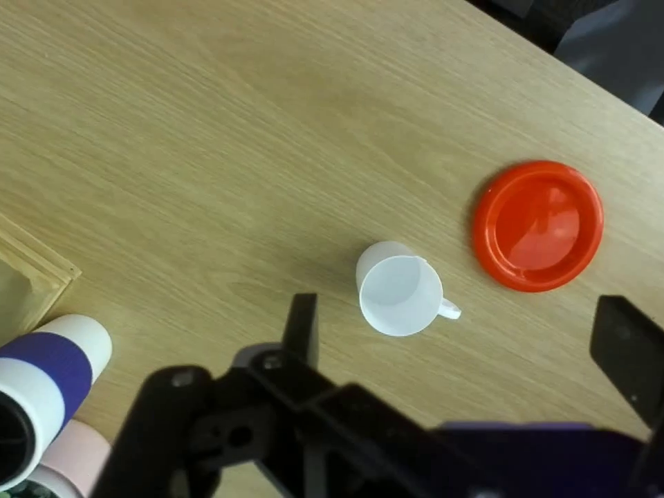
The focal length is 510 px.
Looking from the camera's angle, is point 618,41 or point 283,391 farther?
point 618,41

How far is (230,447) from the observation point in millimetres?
115

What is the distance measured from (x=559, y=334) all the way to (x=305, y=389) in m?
0.508

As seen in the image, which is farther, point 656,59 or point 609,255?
point 656,59

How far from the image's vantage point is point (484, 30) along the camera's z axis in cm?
47.2

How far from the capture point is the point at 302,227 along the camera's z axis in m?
0.503

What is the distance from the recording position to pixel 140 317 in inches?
20.30

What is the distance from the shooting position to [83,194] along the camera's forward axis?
49.0cm

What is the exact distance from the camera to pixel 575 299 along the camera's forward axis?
0.531 m

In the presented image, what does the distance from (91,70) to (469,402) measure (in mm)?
499

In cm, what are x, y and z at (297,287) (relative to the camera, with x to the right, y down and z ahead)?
(-3.4, 3.9, 51.6)

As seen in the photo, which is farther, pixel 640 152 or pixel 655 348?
pixel 640 152

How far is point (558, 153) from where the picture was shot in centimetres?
49.8

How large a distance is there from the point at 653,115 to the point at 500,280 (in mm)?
383

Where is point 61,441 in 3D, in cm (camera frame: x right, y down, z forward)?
(-24.5, 17.6, 48.0)

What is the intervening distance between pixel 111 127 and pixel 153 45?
83 millimetres

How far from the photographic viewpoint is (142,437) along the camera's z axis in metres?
0.092

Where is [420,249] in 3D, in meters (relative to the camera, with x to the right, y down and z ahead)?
(0.091, 0.000, 0.513)

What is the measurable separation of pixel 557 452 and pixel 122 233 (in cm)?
47.8

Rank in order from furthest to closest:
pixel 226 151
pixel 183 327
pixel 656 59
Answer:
pixel 656 59
pixel 183 327
pixel 226 151

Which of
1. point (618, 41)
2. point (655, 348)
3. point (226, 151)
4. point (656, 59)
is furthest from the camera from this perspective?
point (618, 41)

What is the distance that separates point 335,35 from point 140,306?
32.0 cm

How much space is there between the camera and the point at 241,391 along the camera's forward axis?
0.372 ft
